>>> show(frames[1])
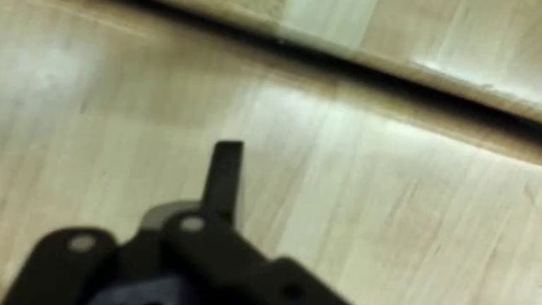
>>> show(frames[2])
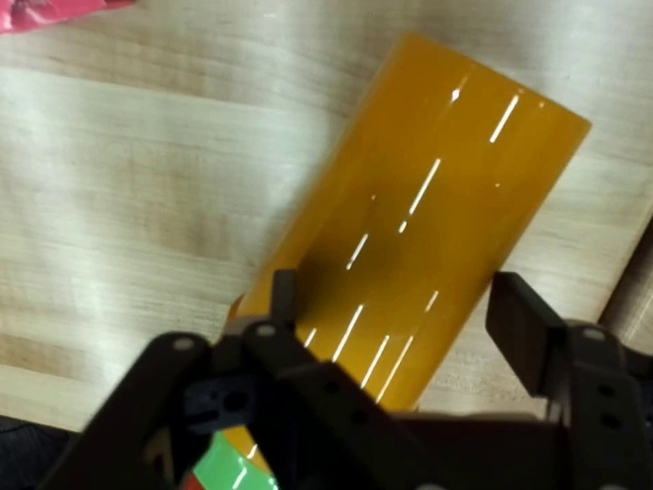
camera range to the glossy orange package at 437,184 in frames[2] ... 14.9 centimeters.
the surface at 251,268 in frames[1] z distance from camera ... 9.9 centimeters.
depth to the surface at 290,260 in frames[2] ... 16.7 centimeters.
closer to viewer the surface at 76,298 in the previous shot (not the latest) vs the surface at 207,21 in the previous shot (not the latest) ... The surface at 76,298 in the previous shot (not the latest).
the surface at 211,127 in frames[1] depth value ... 19.7 centimeters.
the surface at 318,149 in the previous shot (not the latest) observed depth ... 20.5 centimeters.
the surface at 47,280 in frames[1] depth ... 10.2 centimeters.
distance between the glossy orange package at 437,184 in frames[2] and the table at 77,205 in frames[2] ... 18.7 centimeters.
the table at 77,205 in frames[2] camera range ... 24.8 centimeters.
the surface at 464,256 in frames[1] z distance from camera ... 23.1 centimeters.
